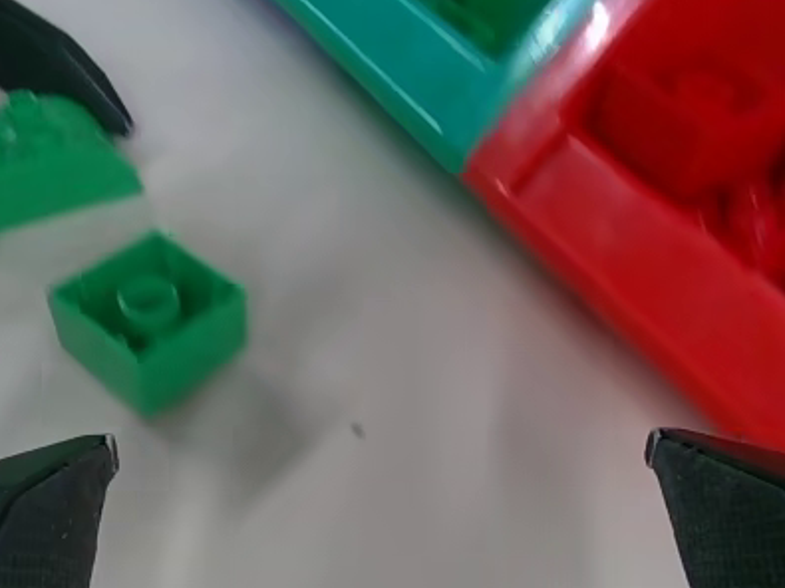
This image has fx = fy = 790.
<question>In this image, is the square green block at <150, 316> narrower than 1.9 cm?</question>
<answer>no</answer>
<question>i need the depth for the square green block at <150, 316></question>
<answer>around 17.0 cm</answer>
